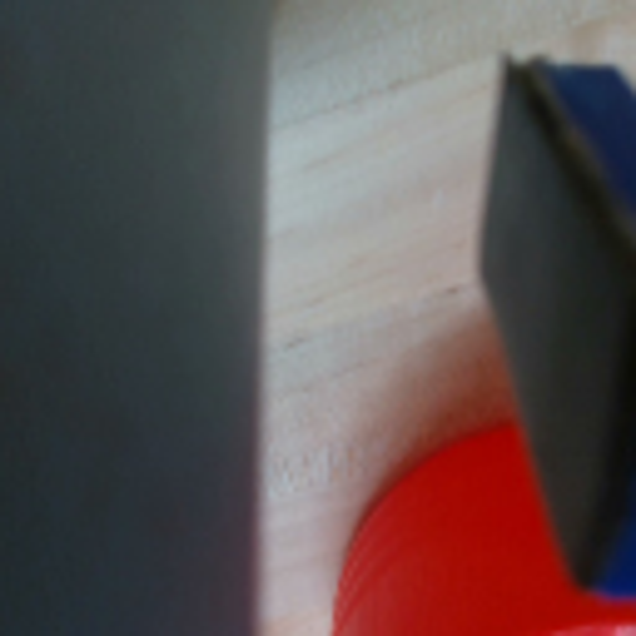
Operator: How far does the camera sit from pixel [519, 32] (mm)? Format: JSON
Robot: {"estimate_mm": 110}
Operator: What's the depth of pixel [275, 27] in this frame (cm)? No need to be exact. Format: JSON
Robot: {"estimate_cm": 11}
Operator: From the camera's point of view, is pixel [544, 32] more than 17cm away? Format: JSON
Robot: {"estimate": false}
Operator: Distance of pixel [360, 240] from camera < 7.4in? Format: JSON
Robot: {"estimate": true}
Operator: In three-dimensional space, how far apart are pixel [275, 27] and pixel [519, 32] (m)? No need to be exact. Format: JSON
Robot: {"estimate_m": 0.04}
